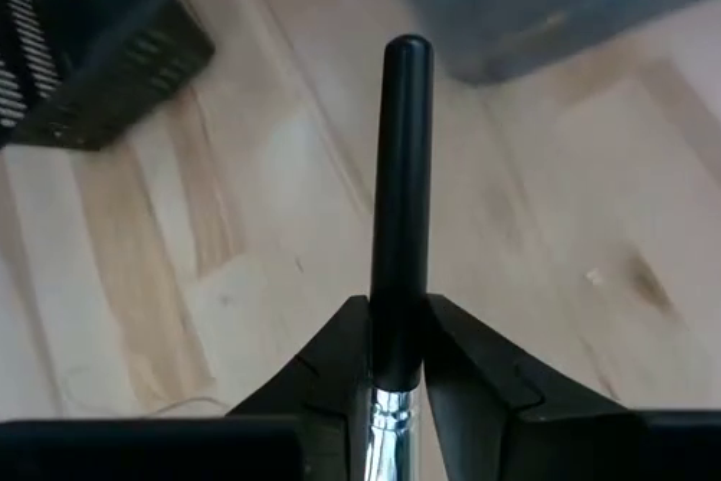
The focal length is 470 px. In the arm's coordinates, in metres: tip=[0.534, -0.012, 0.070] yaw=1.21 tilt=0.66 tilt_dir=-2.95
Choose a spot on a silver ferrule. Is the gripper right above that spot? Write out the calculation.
Silver ferrule: pixel (392, 409)
Spot straight below the gripper: (407, 325)
Error right in the picture ≈ -0.002 m
Error up in the picture ≈ -0.018 m
Picture right, in the arm's axes = (cos(yaw), sin(yaw)) = (cos(1.21), sin(1.21)) = (0.353, 0.936)
Picture up, in the arm's axes = (-sin(yaw), cos(yaw)) = (-0.936, 0.353)
Move = error right × picture right + error up × picture up = -0.002 × (0.353, 0.936) + (-0.018) × (-0.936, 0.353) = (0.016, -0.008) m
Goal = tip + move = (0.534, -0.012) + (0.016, -0.008) = (0.550, -0.020) m
Length of the move = √(0.016² + (-0.008)²) = 0.018 m
Lined up (within 0.02 m)? 0.018 < 0.02, so yes
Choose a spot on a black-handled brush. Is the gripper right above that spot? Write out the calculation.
Black-handled brush: pixel (402, 157)
Spot straight below the gripper: (407, 325)
Error right in the picture ≈ 0.006 m
Error up in the picture ≈ 0.033 m
Picture right, in the arm's axes = (cos(yaw), sin(yaw)) = (cos(1.21), sin(1.21)) = (0.353, 0.936)
Picture up, in the arm's axes = (-sin(yaw), cos(yaw)) = (-0.936, 0.353)
Move = error right × picture right + error up × picture up = 0.006 × (0.353, 0.936) + 0.033 × (-0.936, 0.353) = (-0.029, 0.017) m
Goal = tip + move = (0.534, -0.012) + (-0.029, 0.017) = (0.505, 0.005) m
Length of the move = √((-0.029)² + 0.017²) = 0.034 m
Lined up (within 0.02 m)? 0.034 ≥ 0.02, so no
